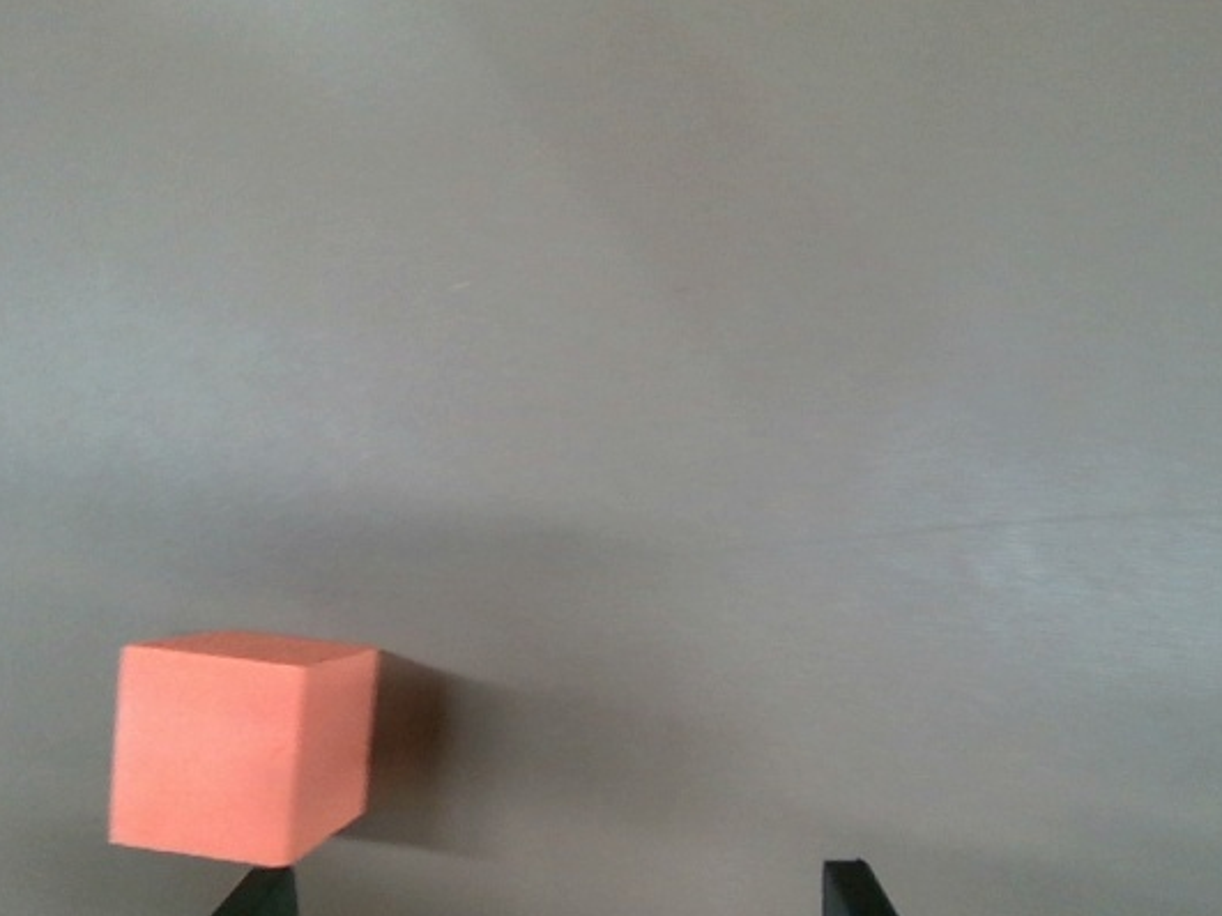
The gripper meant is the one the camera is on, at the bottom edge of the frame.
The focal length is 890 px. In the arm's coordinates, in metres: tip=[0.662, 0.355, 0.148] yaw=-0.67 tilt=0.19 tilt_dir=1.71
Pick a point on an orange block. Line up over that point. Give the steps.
Orange block: at (240, 765)
Spot straight below the gripper: (646, 729)
Offset right in the picture ≈ -0.116 m
Offset up in the picture ≈ -0.001 m
Picture right, in the arm's axes = (cos(yaw), sin(yaw)) = (cos(-0.67), sin(-0.67)) = (0.784, -0.621)
Picture up, in the arm's axes = (-sin(yaw), cos(yaw)) = (0.621, 0.784)
Move = offset right · picture right + offset up · picture up = -0.116 · (0.784, -0.621) + (-0.001) · (0.621, 0.784) = (-0.092, 0.071) m
Goal = tip + move = (0.662, 0.355) + (-0.092, 0.071) = (0.570, 0.426) m
Length of the move = √((-0.092)² + 0.071²) = 0.116 m
Lined up before the move (within 0.02 m)? 0.116 ≥ 0.02, so no
